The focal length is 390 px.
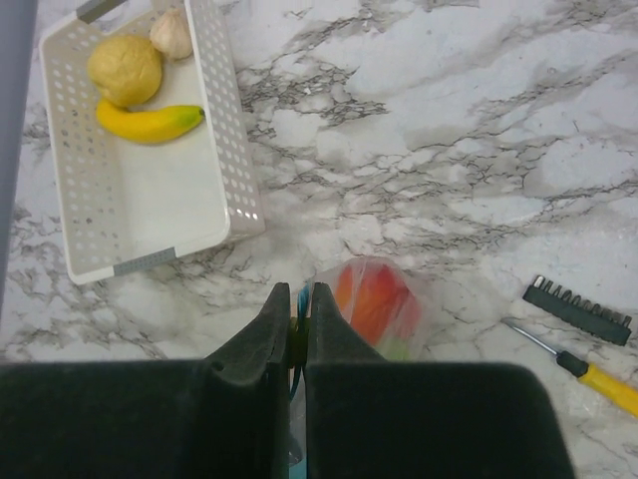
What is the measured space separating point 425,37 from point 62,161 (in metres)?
0.406

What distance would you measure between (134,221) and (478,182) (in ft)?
1.314

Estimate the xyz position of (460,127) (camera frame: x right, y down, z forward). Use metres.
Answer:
(0.126, -0.104, 0.355)

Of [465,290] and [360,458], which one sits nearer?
[360,458]

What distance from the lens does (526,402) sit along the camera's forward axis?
33 mm

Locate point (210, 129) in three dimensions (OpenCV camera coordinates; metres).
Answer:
(-0.100, -0.101, 0.351)

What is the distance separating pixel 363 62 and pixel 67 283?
1.567 feet

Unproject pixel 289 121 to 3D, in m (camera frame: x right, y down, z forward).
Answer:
(-0.034, -0.128, 0.417)

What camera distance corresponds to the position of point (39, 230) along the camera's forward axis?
0.555 m

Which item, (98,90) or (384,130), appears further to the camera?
(98,90)

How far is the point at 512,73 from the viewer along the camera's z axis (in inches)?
13.39

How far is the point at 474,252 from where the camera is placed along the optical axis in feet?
1.135

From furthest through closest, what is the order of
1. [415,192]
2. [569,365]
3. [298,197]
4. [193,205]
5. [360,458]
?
[193,205], [298,197], [415,192], [569,365], [360,458]

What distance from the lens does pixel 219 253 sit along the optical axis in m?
0.442

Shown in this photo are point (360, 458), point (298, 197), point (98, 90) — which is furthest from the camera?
point (98, 90)

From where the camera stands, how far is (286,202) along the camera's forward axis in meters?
0.415

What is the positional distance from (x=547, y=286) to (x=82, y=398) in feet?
1.159

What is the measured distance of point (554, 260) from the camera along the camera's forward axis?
0.323m

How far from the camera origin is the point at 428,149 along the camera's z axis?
0.364 m

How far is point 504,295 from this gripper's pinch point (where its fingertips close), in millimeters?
250

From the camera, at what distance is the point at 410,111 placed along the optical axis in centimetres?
37.1

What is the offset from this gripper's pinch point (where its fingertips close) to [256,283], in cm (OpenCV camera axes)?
(-6.4, 2.6, 27.5)

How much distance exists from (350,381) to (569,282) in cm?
34.9

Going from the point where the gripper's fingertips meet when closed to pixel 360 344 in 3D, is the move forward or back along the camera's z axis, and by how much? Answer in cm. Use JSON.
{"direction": "back", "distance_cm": 6.0}

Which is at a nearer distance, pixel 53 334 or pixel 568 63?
pixel 568 63

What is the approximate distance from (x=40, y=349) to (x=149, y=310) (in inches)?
8.21

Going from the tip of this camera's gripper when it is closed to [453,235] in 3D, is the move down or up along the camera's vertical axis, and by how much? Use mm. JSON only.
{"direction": "up", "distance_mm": 26}
